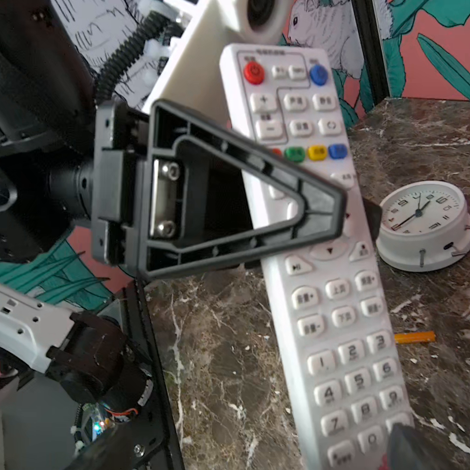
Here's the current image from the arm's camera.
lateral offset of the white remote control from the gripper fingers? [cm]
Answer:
Right by 2.4cm.
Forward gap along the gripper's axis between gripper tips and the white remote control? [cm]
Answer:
2.9cm.
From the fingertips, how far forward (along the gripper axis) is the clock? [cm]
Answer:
27.2cm.
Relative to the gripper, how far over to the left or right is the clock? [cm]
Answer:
Right by 20.0cm.
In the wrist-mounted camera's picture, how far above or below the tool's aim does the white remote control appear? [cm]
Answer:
Up by 3.3cm.
